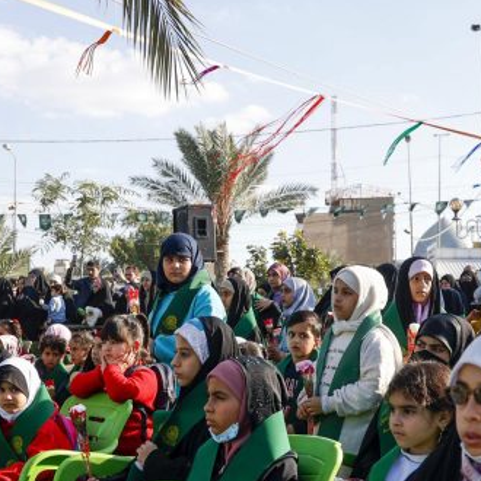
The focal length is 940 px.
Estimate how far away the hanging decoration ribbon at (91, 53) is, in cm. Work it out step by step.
Endpoints: (105, 29), (79, 75)
Real span ≈ 34.7 cm
Apparent span = √((105 − 79)² + (75 − 29)²) = 53 px
Depth = focal length × real span / apparent span = 940 × 34.7 / 53 = 615.4 cm
